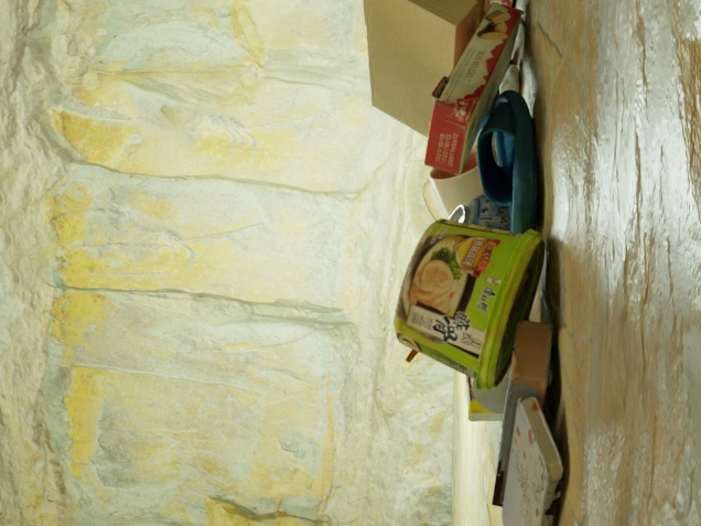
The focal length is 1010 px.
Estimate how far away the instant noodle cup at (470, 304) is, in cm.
88.9
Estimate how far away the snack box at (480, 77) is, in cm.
105.9
